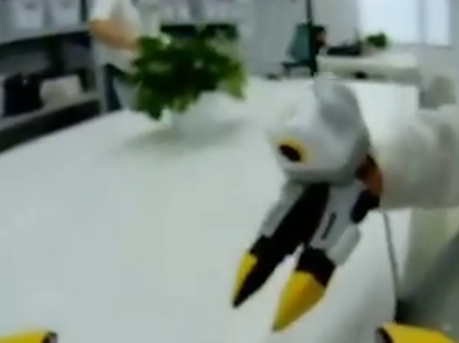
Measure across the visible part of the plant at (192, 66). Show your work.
Actual span ≈ 28.8 cm
Edge pixels: (132, 82), (235, 56)
Span in pixels = √((235 - 132)² + (82 - 56)²) = 106 px
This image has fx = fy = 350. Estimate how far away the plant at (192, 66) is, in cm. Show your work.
Distance from the camera = focal length × actual span / span in pixels = 350 × 28.8 / 106 = 95.1 cm
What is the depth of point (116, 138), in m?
1.080
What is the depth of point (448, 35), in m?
3.846
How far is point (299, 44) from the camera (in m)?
2.122
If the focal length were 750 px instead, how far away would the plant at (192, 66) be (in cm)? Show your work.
Distance from the camera = focal length × actual span / span in pixels = 750 × 28.8 / 106 = 203.8 cm
